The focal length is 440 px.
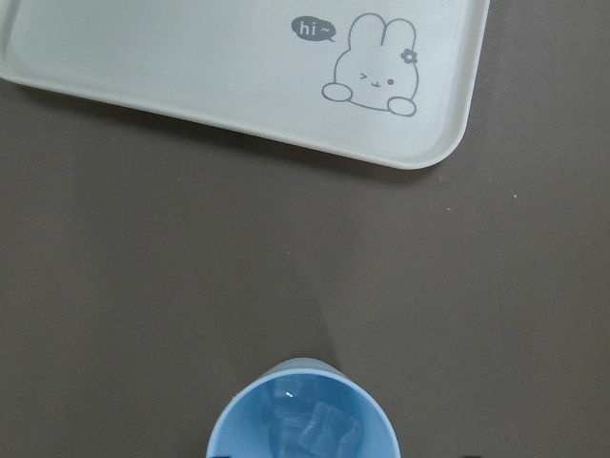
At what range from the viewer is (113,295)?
278 millimetres

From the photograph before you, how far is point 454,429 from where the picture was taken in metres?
0.268

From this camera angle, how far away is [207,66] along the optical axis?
294 mm

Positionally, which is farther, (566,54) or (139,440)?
(566,54)

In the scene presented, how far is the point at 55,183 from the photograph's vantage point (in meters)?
0.286

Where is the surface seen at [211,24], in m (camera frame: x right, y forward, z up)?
(-0.064, 0.298, 0.137)

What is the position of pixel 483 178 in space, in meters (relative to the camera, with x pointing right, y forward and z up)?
(0.115, 0.286, 0.032)

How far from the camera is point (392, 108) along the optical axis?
29.0 cm

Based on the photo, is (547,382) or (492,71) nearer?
(547,382)

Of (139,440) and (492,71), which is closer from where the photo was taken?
(139,440)

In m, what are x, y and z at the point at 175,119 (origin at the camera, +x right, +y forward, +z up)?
(-0.086, 0.291, 0.071)

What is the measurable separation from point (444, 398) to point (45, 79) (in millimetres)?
330

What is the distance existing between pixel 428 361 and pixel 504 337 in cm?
5.0

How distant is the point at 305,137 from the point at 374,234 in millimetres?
77

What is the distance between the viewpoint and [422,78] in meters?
0.293

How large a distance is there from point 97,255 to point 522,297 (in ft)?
0.886

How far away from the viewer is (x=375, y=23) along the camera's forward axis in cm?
29.8

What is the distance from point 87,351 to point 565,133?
33.7 cm

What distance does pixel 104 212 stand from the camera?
0.931 feet

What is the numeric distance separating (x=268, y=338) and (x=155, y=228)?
0.100m

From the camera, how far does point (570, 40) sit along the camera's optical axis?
0.297 meters
